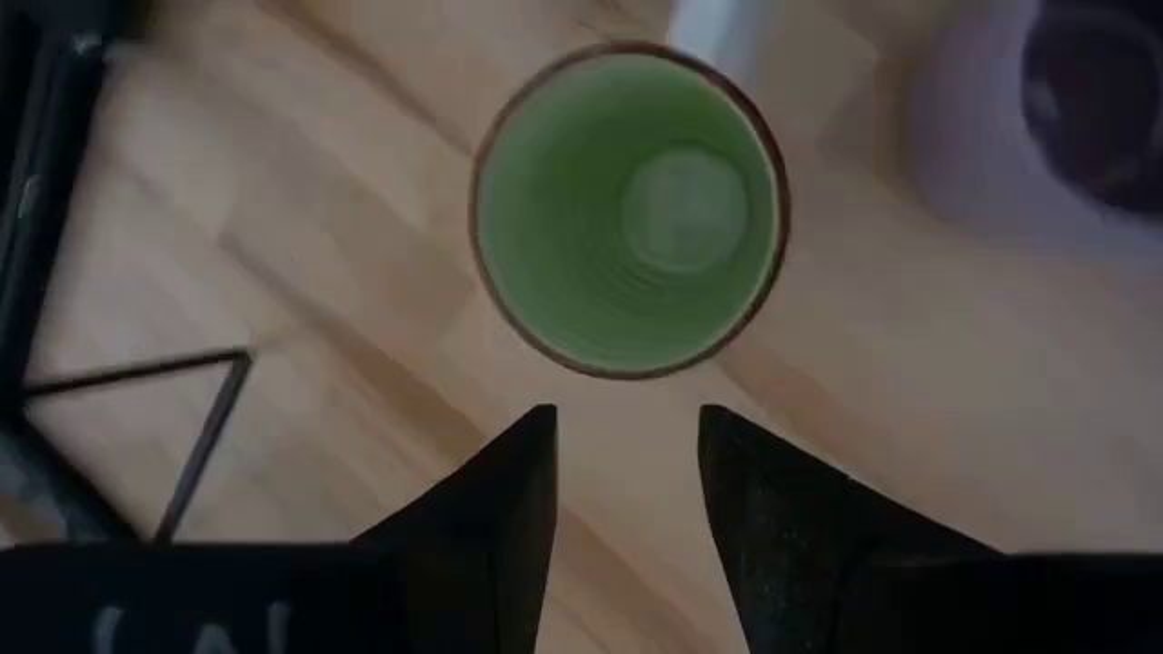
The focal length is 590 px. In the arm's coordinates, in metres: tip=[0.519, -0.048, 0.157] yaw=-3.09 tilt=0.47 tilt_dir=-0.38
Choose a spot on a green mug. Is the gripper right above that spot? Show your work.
Green mug: pixel (633, 209)
Where the gripper would land: (765, 323)
Offset right in the picture ≈ -0.056 m
Offset up in the picture ≈ 0.048 m
Picture right, in the arm's axes = (cos(yaw), sin(yaw)) = (cos(-3.09), sin(-3.09)) = (-0.999, -0.052)
Picture up, in the arm's axes = (-sin(yaw), cos(yaw)) = (0.052, -0.999)
Move = offset right · picture right + offset up · picture up = -0.056 · (-0.999, -0.052) + 0.048 · (0.052, -0.999) = (0.058, -0.045) m
Goal = tip + move = (0.519, -0.048) + (0.058, -0.045) = (0.577, -0.093) m
Distance to move = √(0.058² + (-0.045)²) = 0.073 m
Lined up (within 0.02 m)? 0.073 ≥ 0.02, so no
